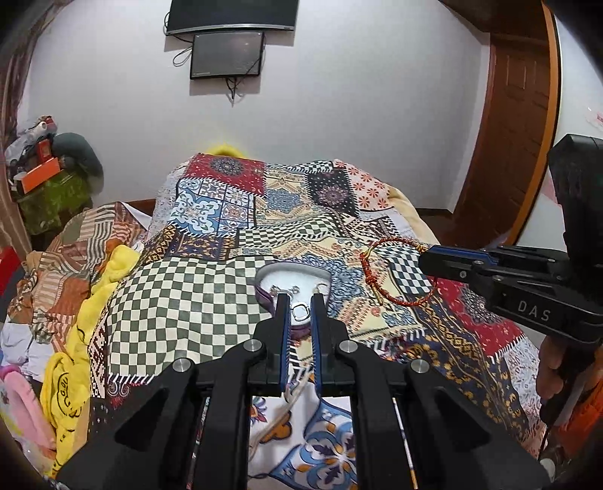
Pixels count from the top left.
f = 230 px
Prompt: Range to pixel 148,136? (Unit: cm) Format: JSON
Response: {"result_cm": 107.9}

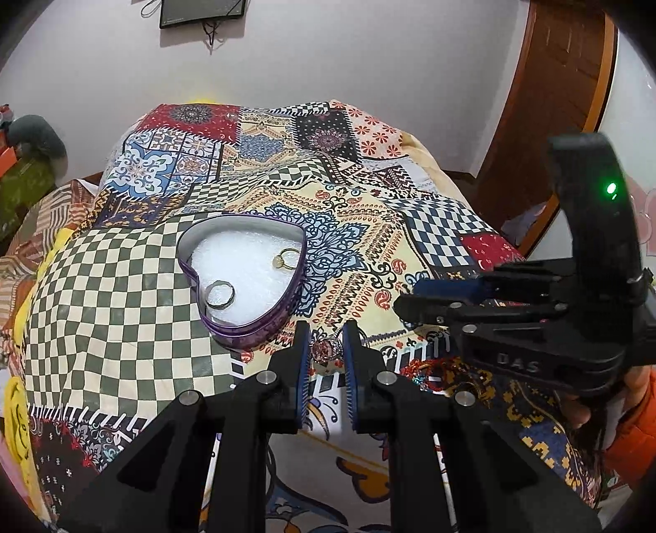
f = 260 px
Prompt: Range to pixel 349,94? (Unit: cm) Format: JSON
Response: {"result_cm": 119.4}

